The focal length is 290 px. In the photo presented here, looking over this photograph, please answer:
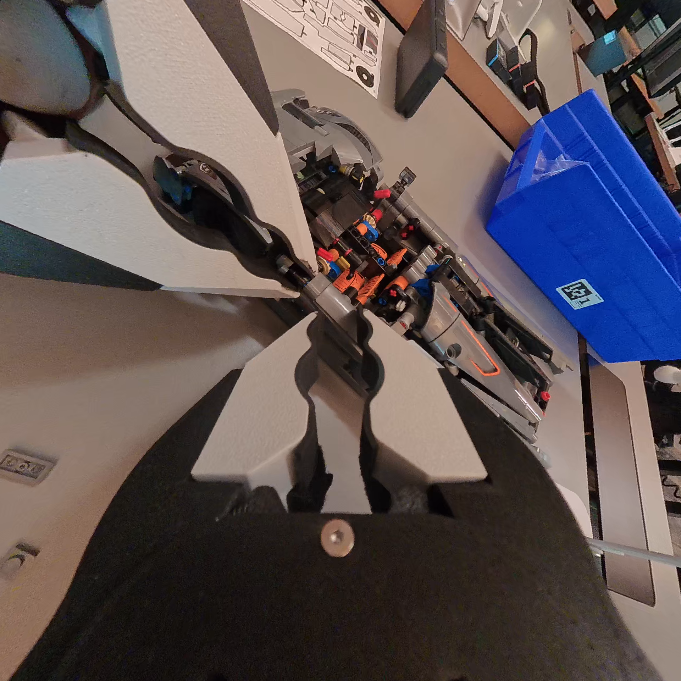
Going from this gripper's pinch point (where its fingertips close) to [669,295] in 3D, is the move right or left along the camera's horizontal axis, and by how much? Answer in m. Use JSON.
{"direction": "right", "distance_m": 0.332}

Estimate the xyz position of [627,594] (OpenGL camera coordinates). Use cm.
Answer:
(27.7, -24.5, -27.6)

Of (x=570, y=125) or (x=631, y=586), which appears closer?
(x=631, y=586)

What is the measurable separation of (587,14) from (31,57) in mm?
1814

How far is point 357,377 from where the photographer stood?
174mm

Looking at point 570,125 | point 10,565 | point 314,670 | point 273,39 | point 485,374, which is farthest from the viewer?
point 570,125

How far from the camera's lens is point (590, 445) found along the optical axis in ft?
1.072

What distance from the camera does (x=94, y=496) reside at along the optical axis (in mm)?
121

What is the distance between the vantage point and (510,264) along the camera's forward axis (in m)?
0.344

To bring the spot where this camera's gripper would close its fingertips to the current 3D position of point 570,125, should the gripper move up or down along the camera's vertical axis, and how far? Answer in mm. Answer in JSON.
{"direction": "up", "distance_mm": 267}

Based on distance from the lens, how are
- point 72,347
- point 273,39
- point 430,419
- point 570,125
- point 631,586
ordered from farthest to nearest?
point 570,125 → point 631,586 → point 273,39 → point 72,347 → point 430,419

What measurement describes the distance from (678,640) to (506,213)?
1.564ft

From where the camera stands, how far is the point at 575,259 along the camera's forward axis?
31.0cm

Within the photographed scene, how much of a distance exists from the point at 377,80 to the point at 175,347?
0.356m

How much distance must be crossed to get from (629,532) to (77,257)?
1.638ft

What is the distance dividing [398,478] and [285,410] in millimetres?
34

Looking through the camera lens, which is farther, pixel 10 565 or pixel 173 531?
pixel 10 565

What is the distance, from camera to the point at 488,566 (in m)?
0.046

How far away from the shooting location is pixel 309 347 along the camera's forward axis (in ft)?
0.340

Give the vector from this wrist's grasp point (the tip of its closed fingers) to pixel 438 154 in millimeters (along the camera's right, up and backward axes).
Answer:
(114, 202, -182)

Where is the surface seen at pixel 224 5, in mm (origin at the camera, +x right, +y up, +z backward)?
(-27, 78, -66)

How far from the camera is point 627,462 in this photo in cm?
34.7

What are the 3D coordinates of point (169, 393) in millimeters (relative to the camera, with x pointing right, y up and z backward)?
(-86, -27, -144)

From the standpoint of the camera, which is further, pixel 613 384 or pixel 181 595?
pixel 613 384

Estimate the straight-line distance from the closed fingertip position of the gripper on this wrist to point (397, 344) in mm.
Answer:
53

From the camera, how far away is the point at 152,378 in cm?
14.2

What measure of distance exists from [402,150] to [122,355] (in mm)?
314
